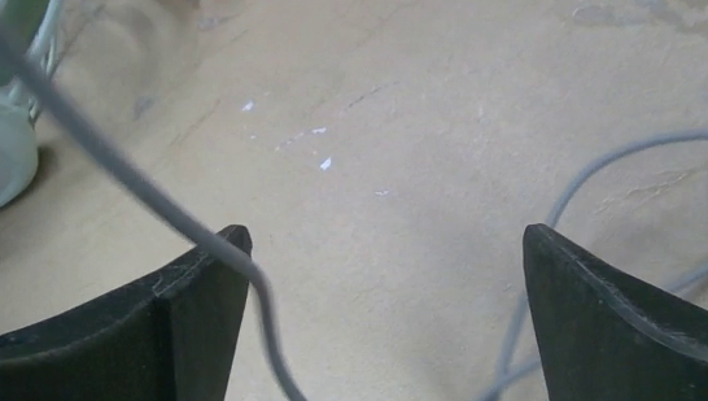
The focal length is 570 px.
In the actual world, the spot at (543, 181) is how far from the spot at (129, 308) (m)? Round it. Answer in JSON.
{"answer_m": 0.19}
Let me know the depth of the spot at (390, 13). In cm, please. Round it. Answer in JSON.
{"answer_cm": 32}
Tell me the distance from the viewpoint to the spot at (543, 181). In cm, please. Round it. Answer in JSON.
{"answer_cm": 24}
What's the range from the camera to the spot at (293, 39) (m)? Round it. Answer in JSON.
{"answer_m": 0.34}
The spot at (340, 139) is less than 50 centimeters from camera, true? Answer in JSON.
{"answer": true}
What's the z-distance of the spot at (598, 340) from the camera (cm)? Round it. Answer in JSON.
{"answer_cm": 9}
